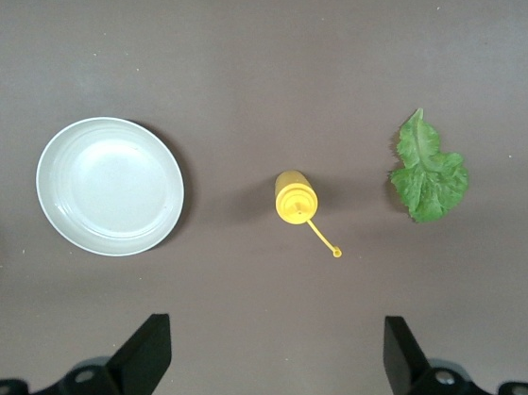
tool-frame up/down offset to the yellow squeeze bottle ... 0.8 inches up
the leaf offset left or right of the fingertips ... 8.2 inches right
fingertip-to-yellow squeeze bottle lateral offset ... 0.2 inches right
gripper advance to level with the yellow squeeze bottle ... 9.6 inches
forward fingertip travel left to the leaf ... 15.5 inches
